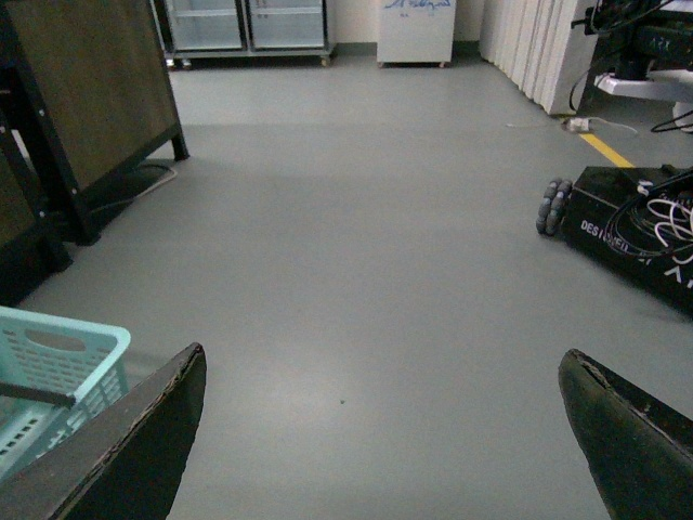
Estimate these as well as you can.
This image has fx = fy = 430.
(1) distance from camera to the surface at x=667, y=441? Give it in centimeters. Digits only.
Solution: 7.0
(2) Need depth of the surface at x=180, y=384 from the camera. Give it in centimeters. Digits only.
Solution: 8.4
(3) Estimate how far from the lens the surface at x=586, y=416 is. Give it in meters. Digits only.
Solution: 0.089
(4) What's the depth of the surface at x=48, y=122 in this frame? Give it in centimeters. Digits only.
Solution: 107.3
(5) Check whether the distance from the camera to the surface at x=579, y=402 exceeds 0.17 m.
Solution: no
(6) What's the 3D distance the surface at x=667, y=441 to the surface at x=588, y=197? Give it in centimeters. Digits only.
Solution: 107.9
